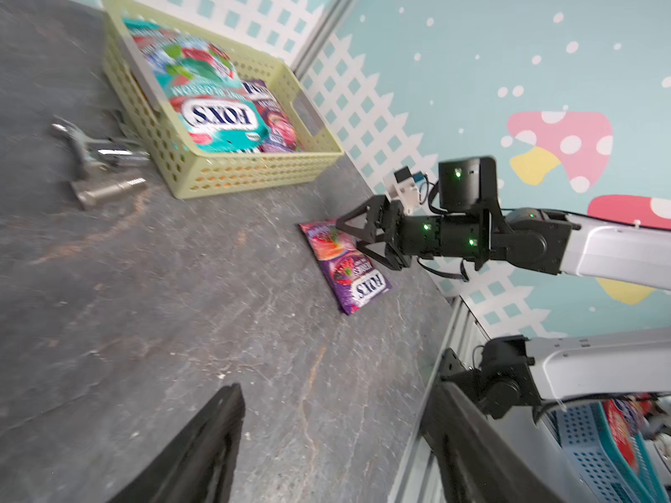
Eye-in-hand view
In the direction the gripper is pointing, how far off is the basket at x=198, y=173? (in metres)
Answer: about 0.239 m
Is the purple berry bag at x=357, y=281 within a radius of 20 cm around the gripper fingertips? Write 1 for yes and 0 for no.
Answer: 0
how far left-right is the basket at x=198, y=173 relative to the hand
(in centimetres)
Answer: left by 14.3 cm
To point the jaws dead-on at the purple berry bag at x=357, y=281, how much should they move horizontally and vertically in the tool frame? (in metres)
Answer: right by 0.040 m / down by 0.159 m
